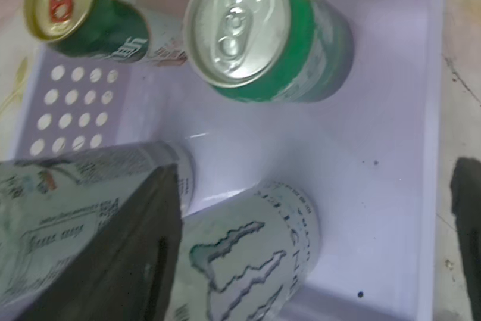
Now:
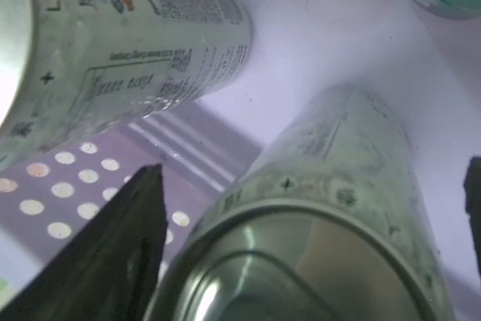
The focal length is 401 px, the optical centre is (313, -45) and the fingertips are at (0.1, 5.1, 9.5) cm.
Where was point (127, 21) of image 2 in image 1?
[51, 196]
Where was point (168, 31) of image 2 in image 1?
[90, 192]
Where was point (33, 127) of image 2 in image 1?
out of view
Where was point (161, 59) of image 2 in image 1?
[87, 212]
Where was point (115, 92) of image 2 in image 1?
[51, 243]
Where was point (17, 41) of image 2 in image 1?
out of view
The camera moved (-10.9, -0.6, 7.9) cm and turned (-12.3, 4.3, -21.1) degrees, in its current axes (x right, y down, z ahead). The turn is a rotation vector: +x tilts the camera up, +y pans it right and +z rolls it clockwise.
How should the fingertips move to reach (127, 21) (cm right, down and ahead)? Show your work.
Match in image 1: (51, 196)
Lens distortion: small
Corrected for the turn = (51, 196) rotated by (12.3, -4.3, 21.1) degrees = (-26, -7)
Shift in x = -26 − 127 = -153 px
Pixels from centre = -26 − 313 = -339 px
Depth = (focal length × move right − pixels from centre × move ahead) ÷ shift = (401 × (-10.9) − (-339) × 7.9) ÷ (-153) = (-4370.9 − (-2678.1)) ÷ (-153) = -1692.8 ÷ (-153) = 11.1 cm
Right of the camera = (x − centre x) × depth ÷ focal length = (127 − 313) × 11.1 ÷ 401 = -5.1 cm
Down from the camera = (y − centre y) × depth ÷ focal length = (21 − (-45)) × 11.1 ÷ 401 = 1.8 cm
Offset = (right, down, depth) − fingertips = (-5.1, 1.8, 11.1) − (0.1, 5.1, 9.5) = (-5.2, -3.3, 1.6) cm
Would the fingertips close on that exact spot? no
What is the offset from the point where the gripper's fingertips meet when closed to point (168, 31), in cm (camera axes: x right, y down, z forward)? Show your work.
Match in image 1: (90, 192)
Lens distortion: small
Corrected for the turn = (90, 192) rotated by (12.3, -4.3, 21.1) degrees = (14, 3)
Shift in x = 14 − 168 = -154 px
Pixels from centre = 14 − 313 = -299 px
Depth = (focal length × move right − pixels from centre × move ahead) ÷ shift = (401 × (-10.9) − (-299) × 7.9) ÷ (-154) = (-4370.9 − (-2362.1)) ÷ (-154) = -2008.8 ÷ (-154) = 13.0 cm
Right of the camera ≈ -4.7 cm
Down from the camera ≈ 2.3 cm
Offset = (right, down, depth) − fingertips = (-4.7, 2.3, 13.0) − (0.1, 5.1, 9.5) = (-4.8, -2.8, 3.5) cm
Would the fingertips close on that exact spot? no
